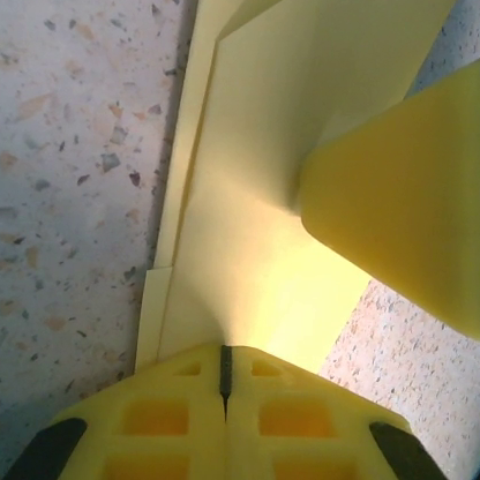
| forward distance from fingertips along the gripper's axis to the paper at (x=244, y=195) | 1.4 centimetres |
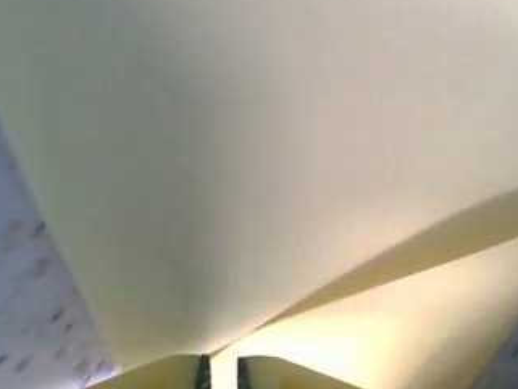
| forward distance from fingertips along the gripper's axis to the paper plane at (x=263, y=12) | 2.2 centimetres |
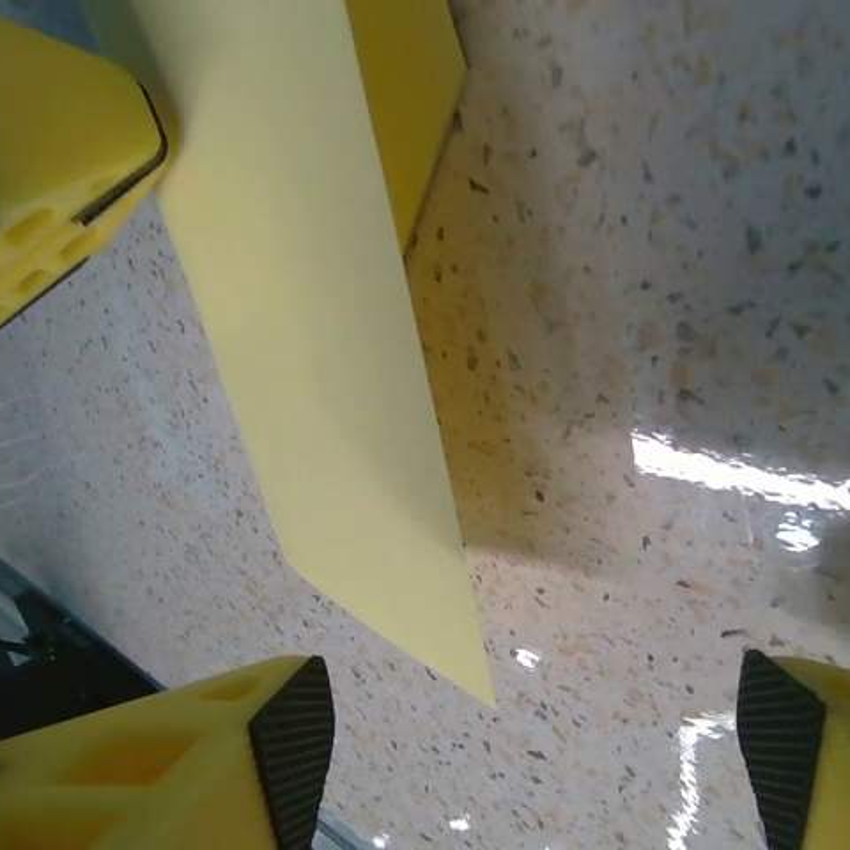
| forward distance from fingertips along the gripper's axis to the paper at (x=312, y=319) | 5.0 centimetres |
